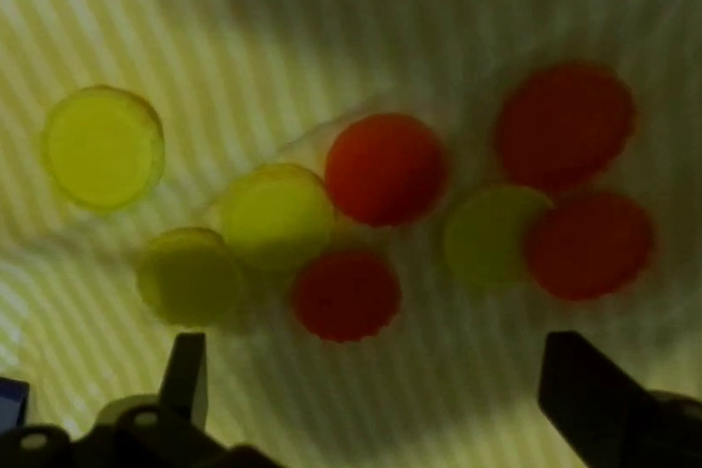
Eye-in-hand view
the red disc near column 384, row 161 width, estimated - 0.031 m
